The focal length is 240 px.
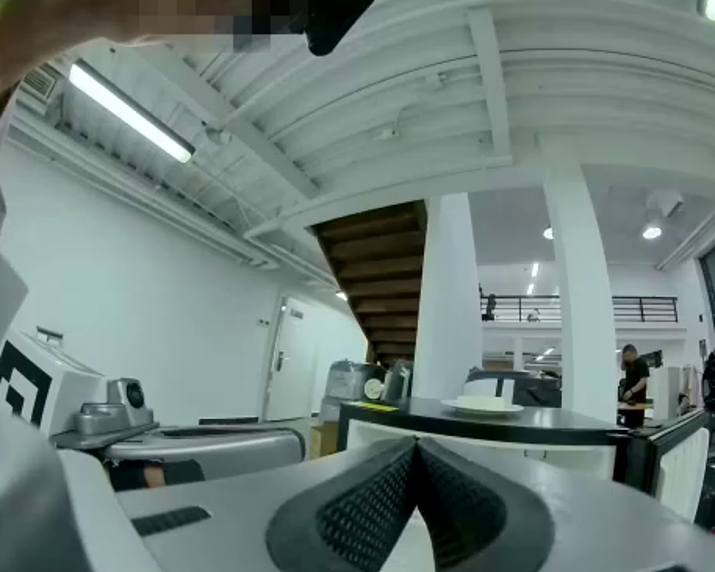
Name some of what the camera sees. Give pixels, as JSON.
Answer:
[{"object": "plate", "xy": [484, 405]}, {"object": "fridge", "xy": [578, 460]}]

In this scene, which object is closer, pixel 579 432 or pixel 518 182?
pixel 579 432

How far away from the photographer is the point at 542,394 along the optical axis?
1051mm

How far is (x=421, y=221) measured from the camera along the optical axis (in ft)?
6.995

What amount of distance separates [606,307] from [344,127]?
2029mm

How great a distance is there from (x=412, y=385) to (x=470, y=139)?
1812mm

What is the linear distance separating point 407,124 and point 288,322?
11.525 ft

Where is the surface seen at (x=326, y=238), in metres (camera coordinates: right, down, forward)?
(-0.366, -0.551, 2.800)

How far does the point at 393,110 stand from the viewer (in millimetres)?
1464

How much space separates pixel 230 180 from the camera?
2405 mm

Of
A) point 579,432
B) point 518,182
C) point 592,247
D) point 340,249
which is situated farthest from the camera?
point 340,249

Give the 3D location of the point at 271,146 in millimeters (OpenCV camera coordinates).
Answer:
(-755, -1174, 1911)

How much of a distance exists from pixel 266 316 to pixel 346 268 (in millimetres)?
1802

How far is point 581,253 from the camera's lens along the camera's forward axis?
0.852 metres

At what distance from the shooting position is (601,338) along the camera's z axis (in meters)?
0.668

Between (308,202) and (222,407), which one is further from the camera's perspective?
(222,407)

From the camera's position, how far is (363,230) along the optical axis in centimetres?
250.5

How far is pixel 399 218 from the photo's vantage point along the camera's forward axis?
85.47 inches
